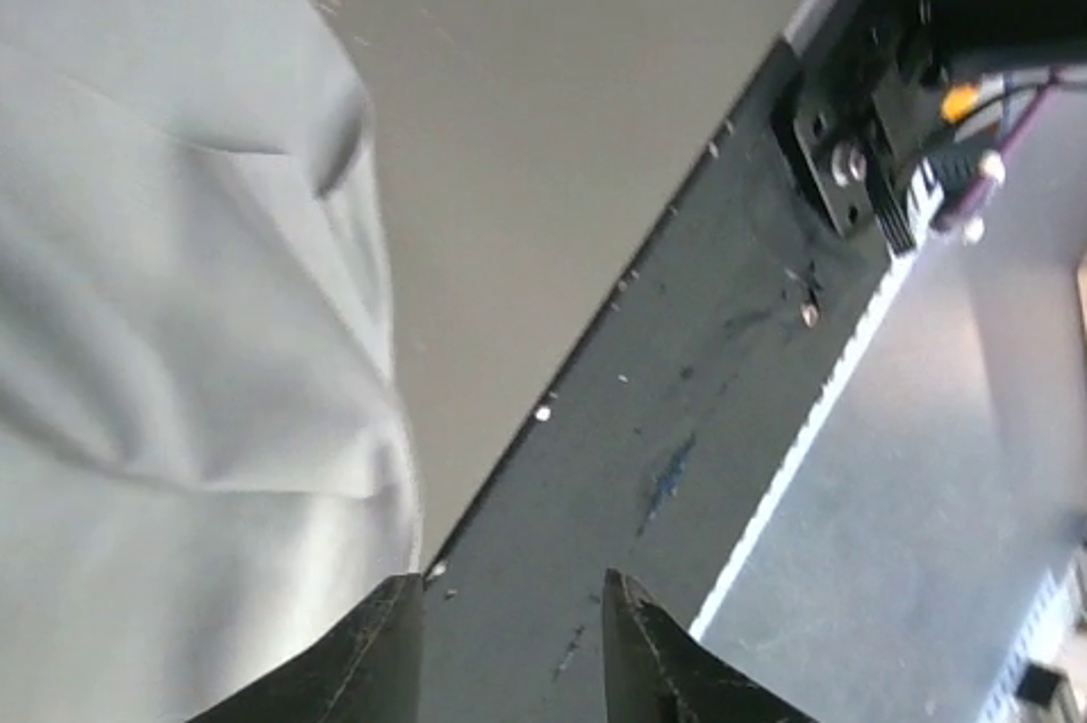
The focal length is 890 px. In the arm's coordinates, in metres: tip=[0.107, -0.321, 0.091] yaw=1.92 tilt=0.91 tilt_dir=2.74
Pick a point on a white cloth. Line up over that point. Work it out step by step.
White cloth: at (89, 471)
Going straight down, the gripper lands at: (289, 503)
Gap right in the picture ≈ -0.043 m
Gap up in the picture ≈ 0.016 m
Picture right, in the arm's axes = (cos(yaw), sin(yaw)) = (cos(1.92), sin(1.92)) = (-0.342, 0.940)
Picture up, in the arm's axes = (-sin(yaw), cos(yaw)) = (-0.940, -0.342)
Move = gap right × picture right + gap up × picture up = -0.043 × (-0.342, 0.940) + 0.016 × (-0.940, -0.342) = (0.000, -0.046) m
New position = tip + move = (0.107, -0.321) + (0.000, -0.046) = (0.107, -0.367) m
Length of the move = √(0.000² + (-0.046)²) = 0.046 m
Lined up before the move (within 0.02 m)? 0.046 ≥ 0.02, so no
